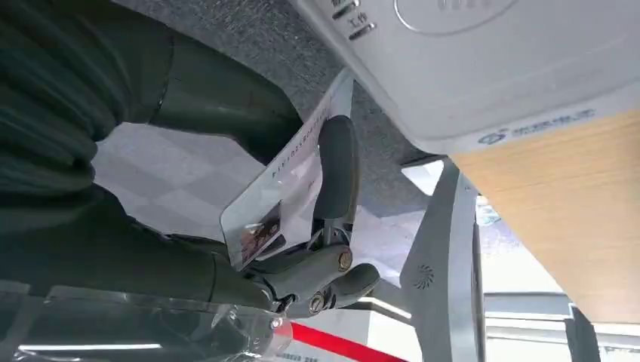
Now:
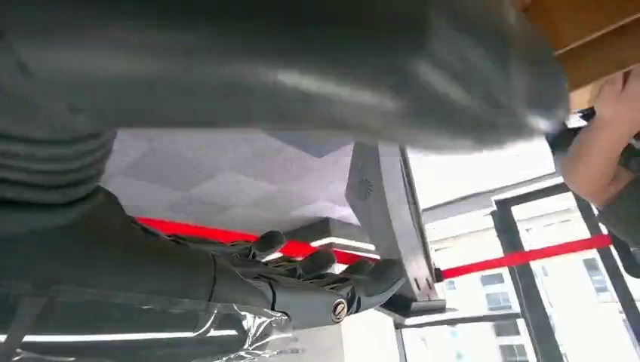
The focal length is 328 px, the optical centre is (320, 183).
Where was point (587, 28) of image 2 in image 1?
out of view
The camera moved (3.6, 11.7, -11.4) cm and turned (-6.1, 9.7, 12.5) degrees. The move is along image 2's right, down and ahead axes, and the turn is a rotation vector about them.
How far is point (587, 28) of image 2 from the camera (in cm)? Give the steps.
Match in image 1: out of view, so can't triangulate
Estimated depth: about 21.2 cm
